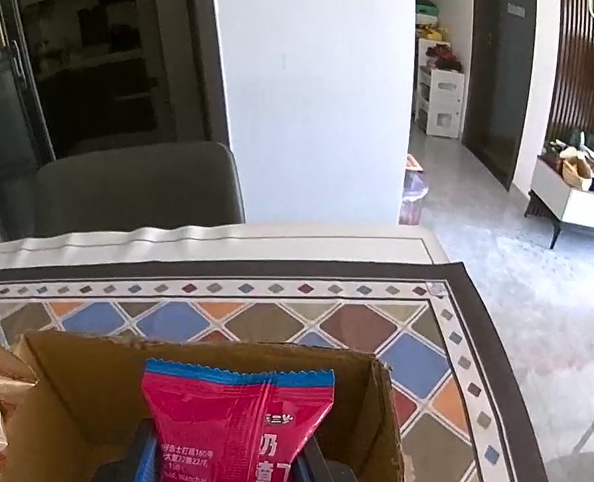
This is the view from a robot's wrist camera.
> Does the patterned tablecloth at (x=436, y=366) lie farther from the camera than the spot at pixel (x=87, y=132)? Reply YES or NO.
NO
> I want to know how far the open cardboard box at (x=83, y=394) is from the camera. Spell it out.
twenty-five centimetres
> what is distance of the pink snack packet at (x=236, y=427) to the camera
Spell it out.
nine centimetres
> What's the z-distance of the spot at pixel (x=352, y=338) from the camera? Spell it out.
forty-three centimetres
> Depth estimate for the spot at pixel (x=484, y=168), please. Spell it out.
two hundred eighty-seven centimetres
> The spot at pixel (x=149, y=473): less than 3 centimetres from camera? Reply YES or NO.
NO
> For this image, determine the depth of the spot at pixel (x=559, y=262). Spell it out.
one hundred ninety-one centimetres
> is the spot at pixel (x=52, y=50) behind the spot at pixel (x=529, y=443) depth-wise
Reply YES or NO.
YES
